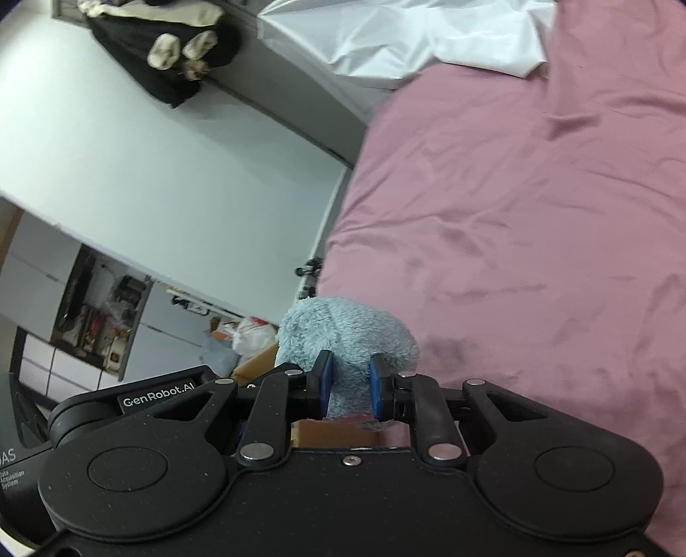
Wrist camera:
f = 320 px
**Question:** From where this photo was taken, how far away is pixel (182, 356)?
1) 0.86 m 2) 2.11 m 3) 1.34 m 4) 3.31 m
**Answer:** 2

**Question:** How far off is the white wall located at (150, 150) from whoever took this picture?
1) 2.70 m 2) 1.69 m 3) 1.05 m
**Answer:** 3

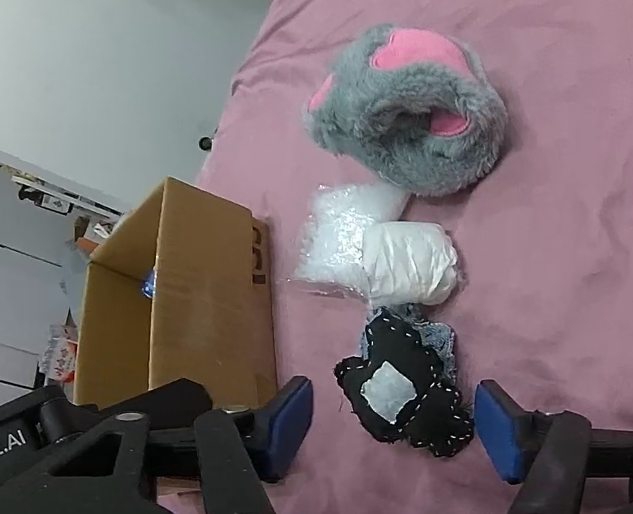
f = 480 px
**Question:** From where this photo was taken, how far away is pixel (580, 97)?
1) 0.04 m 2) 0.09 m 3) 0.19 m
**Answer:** 3

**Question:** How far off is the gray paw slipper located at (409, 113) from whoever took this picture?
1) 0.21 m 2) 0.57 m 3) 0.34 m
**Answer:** 1

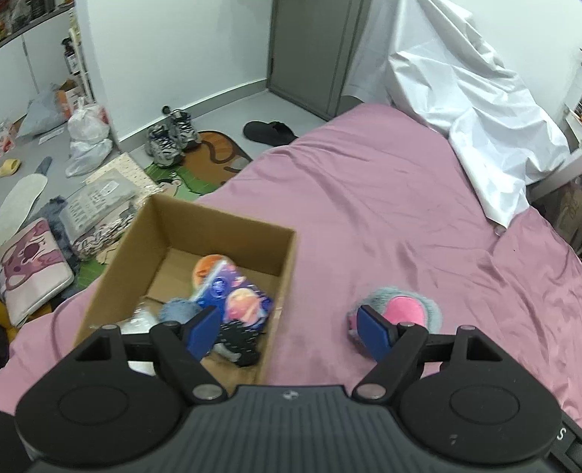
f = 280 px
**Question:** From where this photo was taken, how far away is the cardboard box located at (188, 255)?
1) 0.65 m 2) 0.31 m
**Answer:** 2

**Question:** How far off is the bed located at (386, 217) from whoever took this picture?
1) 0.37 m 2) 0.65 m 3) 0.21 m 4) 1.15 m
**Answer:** 1

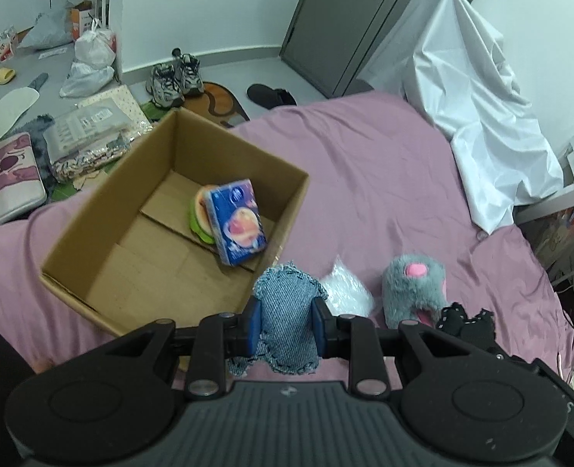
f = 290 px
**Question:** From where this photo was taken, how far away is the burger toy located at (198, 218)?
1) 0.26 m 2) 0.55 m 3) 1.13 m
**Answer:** 1

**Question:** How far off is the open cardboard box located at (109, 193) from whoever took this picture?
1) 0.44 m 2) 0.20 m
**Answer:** 2

